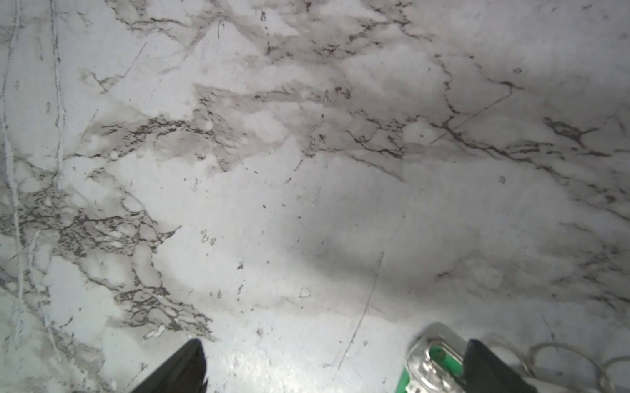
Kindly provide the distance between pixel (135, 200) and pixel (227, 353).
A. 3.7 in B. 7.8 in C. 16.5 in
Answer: A.
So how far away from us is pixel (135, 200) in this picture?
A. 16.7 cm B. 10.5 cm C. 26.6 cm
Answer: A.
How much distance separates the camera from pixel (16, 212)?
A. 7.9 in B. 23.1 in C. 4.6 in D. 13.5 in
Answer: A.
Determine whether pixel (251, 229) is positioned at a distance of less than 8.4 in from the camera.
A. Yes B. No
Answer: A.
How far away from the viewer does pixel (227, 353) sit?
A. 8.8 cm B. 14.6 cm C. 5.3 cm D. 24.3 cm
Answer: B.
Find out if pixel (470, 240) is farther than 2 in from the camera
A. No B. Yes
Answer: B.
